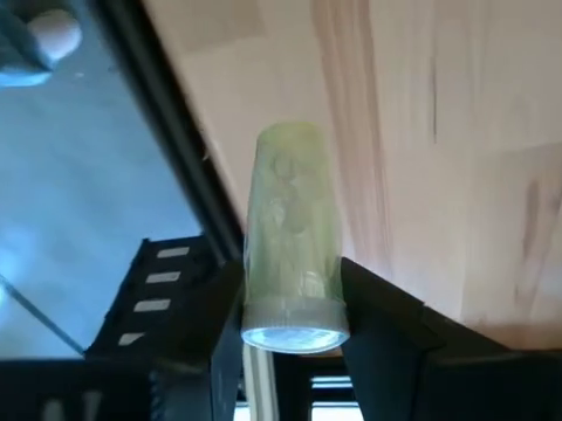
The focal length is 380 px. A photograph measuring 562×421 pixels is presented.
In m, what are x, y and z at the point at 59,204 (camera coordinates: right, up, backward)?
(-0.856, 0.025, -1.409)

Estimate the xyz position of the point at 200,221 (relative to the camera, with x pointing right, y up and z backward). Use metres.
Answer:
(-0.054, -0.007, -0.253)

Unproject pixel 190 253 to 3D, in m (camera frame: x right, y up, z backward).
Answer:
(-0.120, -0.056, -0.495)

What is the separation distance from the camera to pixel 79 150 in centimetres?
123.0

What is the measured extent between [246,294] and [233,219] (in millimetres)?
169

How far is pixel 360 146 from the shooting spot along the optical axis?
206 mm

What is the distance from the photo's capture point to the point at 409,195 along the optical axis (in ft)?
0.737

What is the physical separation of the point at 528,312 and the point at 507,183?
12.9 cm

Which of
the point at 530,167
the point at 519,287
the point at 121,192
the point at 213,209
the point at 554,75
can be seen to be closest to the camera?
the point at 554,75

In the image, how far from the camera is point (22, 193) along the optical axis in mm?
1384

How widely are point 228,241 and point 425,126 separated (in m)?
0.144

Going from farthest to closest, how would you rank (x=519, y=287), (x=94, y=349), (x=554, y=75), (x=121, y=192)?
(x=121, y=192) → (x=94, y=349) → (x=519, y=287) → (x=554, y=75)

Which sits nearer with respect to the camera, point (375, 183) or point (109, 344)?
point (375, 183)

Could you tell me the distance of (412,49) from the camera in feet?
0.558

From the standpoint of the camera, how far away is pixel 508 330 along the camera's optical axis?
30.2cm

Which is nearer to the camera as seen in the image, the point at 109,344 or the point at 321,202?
the point at 321,202

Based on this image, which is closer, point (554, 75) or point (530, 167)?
point (554, 75)

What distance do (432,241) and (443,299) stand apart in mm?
64

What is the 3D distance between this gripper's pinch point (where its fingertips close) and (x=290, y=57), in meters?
0.112

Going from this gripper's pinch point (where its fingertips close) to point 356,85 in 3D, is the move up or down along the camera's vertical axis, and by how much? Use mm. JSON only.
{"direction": "up", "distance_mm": 78}

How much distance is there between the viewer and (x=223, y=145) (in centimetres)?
21.5

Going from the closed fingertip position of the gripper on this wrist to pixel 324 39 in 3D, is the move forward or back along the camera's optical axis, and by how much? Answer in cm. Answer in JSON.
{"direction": "forward", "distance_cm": 6.0}

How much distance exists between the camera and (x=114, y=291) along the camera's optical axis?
5.766ft

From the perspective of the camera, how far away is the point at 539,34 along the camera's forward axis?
16.2cm

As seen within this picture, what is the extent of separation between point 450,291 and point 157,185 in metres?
1.176

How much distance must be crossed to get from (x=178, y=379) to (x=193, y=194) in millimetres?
202

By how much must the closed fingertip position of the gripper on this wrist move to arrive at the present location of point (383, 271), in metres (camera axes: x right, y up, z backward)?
(0.068, -0.025, -0.162)
